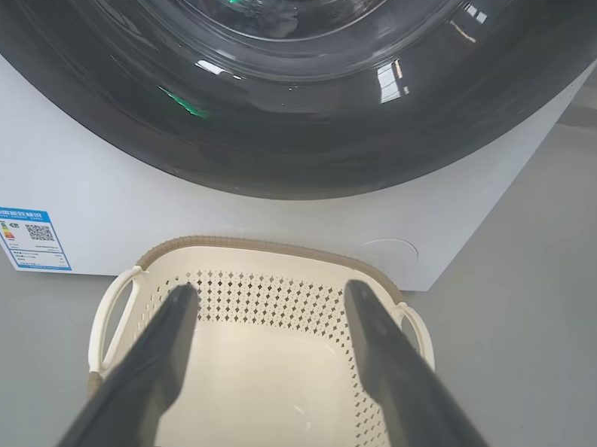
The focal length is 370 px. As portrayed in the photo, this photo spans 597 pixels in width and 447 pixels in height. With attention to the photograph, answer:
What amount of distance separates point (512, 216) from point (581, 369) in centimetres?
35.5

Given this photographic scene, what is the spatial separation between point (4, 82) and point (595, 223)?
1.076m

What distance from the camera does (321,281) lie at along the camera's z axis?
430 mm

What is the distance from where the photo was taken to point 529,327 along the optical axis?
22.30 inches

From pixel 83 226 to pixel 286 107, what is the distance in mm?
272

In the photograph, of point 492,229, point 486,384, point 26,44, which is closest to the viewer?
point 26,44

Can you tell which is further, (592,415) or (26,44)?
(592,415)

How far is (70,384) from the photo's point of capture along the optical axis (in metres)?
0.374

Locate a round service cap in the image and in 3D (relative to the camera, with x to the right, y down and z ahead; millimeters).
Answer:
(387, 252), at (116, 39, 485)

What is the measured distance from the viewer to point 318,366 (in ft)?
1.498

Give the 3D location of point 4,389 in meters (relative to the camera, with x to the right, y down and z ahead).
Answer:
(-0.308, 0.175, 0.356)

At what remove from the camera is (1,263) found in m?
0.458

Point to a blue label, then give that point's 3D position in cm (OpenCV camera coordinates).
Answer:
(28, 237), at (-31.3, 1.6, 40.2)

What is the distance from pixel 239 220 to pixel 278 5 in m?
0.219

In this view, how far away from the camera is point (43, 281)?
1.500 ft

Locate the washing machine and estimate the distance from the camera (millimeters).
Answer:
(26, 159), 332 millimeters

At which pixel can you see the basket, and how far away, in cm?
(264, 250), 40.8 cm

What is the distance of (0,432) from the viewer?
32.8 cm

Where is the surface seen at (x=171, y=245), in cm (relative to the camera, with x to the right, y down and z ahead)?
(-13.3, 2.4, 37.6)

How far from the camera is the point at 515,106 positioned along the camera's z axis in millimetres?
291

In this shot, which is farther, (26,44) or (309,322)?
(309,322)
